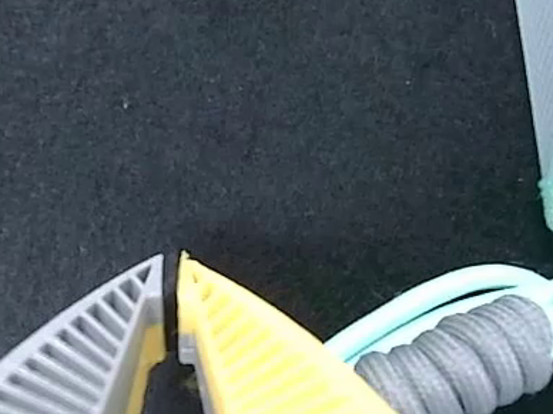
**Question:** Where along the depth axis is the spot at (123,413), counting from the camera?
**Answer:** Its depth is about 10 centimeters.

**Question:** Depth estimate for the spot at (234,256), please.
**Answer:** The camera is 13 centimeters from the spot at (234,256).

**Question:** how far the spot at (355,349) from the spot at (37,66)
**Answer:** About 8 centimeters apart.

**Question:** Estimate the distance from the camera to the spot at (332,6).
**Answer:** That's 14 centimeters.

